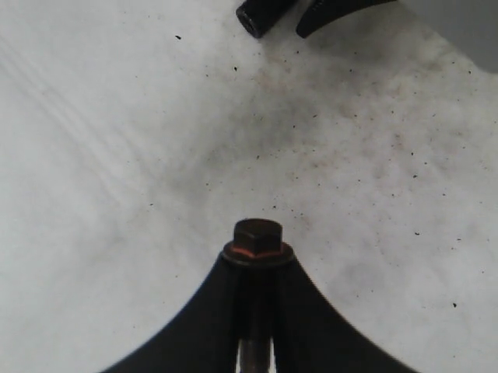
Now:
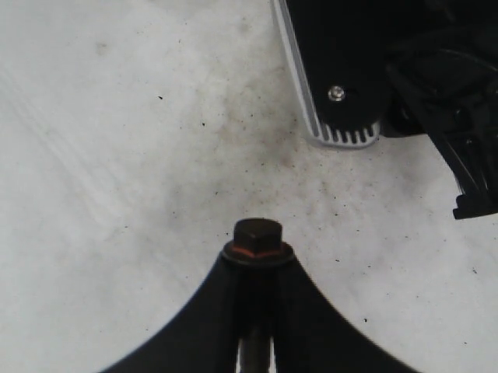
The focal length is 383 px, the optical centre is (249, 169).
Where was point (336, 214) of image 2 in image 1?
[415, 175]
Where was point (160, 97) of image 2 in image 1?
[178, 37]
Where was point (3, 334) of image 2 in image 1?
[24, 333]
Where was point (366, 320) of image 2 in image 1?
[455, 305]
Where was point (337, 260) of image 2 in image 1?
[417, 233]
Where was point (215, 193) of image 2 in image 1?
[257, 157]
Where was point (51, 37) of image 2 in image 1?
out of view
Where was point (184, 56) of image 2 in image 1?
out of view
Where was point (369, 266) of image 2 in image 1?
[458, 238]
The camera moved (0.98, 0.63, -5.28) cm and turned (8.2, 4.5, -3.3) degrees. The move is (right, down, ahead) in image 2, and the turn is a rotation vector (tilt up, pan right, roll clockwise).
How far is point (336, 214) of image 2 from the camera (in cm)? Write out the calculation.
Same point in image 1: (415, 175)
Lens distortion: small
Without the rotation = (415, 175) rotated by (-8.2, -4.5, 3.3) degrees = (380, 238)
Shift in x = 380 - 336 = 44 px
Pixels from centre = 380 - 249 = 131 px
Depth = (focal length · move right - pixels from centre · move ahead) / shift = (383 · 0.98 - 131 · (-5.28)) / 44 = (375.34 - (-691.68)) / 44 = 1067.02 / 44 = 24.3 cm
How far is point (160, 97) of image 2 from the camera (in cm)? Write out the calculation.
Same point in image 1: (178, 37)
Lens distortion: small
Without the rotation = (178, 37) rotated by (-8.2, -4.5, 3.3) degrees = (156, 90)
Shift in y = 90 - 97 = -7 px, too small to triangulate
Estimated depth ≈ 25.6 cm
